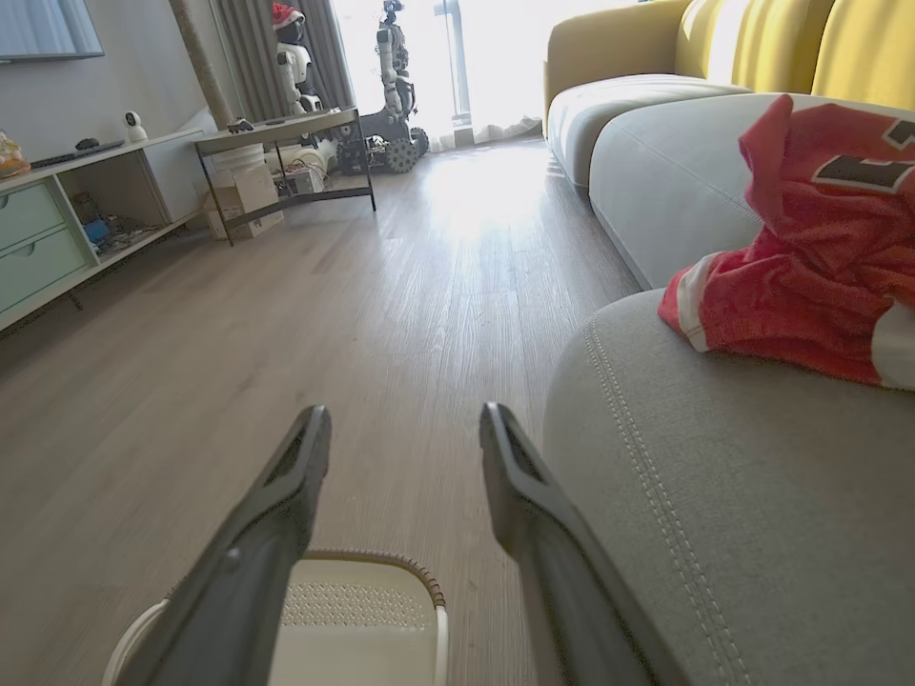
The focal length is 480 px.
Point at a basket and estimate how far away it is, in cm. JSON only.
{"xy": [363, 602], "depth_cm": 48.6}
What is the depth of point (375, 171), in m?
3.492
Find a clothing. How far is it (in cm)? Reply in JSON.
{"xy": [841, 257], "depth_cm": 24.1}
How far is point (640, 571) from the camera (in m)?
0.268
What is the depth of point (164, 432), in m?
1.057
